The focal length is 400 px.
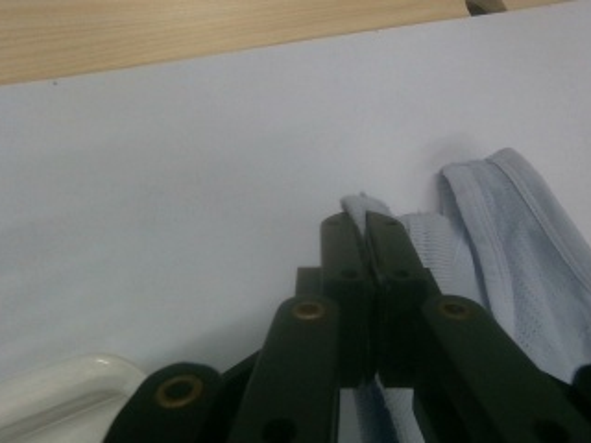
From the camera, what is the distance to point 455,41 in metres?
0.30

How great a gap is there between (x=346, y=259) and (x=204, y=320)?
0.13 meters

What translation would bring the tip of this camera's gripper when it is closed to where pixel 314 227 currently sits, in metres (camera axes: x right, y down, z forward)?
(-0.005, -0.004, 0.111)

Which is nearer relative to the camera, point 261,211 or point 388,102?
point 261,211

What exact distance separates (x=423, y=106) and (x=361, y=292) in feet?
0.74

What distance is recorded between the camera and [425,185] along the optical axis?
25.3cm

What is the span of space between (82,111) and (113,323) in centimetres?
10.6

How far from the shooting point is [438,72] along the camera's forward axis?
28.4 centimetres

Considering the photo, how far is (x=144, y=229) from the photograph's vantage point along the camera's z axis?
19.9cm

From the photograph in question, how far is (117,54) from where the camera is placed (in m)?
0.24

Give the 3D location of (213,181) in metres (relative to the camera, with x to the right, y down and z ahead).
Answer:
(-0.043, -0.021, 0.215)

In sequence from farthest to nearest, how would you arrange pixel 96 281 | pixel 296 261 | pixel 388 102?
1. pixel 388 102
2. pixel 296 261
3. pixel 96 281

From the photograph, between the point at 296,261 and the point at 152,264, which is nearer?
the point at 152,264

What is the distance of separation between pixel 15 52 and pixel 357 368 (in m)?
0.25

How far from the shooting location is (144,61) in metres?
0.24

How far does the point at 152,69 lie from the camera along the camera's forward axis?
0.22m

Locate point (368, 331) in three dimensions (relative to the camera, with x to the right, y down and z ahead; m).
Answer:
(0.015, 0.023, 0.082)

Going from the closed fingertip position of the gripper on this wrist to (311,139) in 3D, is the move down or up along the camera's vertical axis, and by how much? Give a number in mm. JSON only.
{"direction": "up", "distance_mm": 56}

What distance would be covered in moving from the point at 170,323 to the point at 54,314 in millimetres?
48

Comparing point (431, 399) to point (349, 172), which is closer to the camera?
point (431, 399)

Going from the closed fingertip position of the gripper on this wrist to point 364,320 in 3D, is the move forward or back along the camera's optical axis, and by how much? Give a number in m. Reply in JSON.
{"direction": "back", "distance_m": 0.033}

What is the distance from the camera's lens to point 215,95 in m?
0.23

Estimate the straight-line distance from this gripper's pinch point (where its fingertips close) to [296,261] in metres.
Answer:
0.10

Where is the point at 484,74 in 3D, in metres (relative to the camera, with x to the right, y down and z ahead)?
(0.146, -0.113, 0.299)

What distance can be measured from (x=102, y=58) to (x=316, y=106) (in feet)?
0.41

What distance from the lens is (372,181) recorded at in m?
0.24

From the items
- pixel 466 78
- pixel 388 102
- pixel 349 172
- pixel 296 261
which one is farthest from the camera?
pixel 466 78
